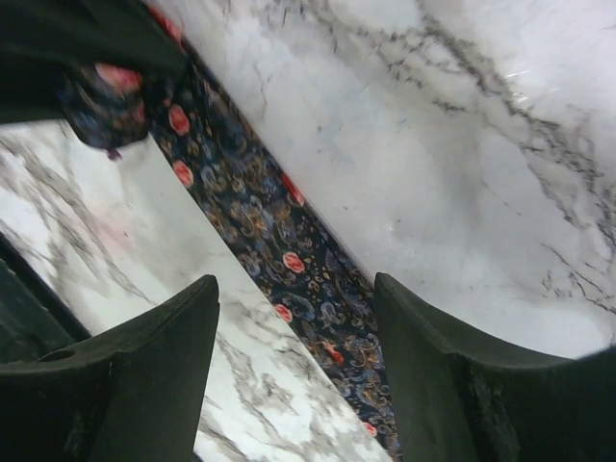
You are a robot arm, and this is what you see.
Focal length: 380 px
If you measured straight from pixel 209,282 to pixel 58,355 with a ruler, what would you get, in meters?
0.060 meters

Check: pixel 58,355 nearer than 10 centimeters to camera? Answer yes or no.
yes

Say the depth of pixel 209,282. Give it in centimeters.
13.5 centimeters

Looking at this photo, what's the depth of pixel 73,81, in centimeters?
13.4 centimeters

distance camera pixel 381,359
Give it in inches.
7.8 inches

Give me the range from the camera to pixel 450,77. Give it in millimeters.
136 millimeters

